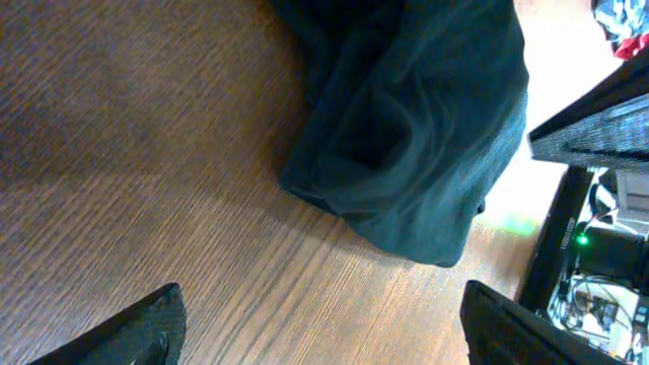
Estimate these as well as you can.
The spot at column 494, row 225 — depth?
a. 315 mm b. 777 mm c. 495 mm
a
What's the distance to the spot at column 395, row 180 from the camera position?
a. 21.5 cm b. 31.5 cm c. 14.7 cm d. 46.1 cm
c
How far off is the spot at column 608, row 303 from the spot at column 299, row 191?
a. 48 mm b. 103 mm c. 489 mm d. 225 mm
c
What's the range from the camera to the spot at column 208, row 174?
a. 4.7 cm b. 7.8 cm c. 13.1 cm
c
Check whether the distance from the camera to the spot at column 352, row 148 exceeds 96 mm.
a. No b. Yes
b
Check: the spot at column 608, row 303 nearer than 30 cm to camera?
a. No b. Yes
a
